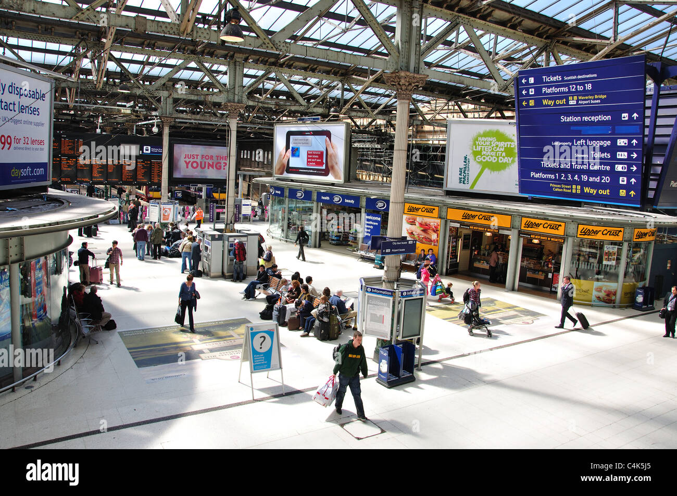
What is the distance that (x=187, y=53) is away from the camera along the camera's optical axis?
64.3ft

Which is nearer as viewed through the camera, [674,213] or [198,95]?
[674,213]

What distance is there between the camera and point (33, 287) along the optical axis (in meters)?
9.74

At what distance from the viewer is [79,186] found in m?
44.0

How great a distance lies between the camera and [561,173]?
12375 mm

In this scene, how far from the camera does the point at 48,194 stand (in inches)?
587

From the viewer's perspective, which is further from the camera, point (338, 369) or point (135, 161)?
point (135, 161)

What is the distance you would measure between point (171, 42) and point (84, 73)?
53.6 ft

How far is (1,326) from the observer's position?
8.77 meters

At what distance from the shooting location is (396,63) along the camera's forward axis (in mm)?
12695

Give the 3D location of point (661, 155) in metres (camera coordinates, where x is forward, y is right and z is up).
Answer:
(10.70, 6.71, 1.91)

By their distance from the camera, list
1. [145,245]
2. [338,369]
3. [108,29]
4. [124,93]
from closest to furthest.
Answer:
[338,369] → [108,29] → [145,245] → [124,93]

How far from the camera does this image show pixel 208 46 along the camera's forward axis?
19.7 metres

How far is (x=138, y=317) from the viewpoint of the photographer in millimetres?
13570

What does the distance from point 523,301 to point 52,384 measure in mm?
14714

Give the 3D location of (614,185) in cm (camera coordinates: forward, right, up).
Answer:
(1128, 605, 137)

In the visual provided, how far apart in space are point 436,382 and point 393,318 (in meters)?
1.60

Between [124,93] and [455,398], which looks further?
[124,93]

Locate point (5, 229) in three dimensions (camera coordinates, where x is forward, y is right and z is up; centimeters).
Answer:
(788, -510, 29)

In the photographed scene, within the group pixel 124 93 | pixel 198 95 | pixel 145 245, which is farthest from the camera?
pixel 124 93

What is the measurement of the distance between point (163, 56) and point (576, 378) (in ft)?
61.2

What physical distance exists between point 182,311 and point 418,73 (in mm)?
8337

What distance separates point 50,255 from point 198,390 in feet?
13.9
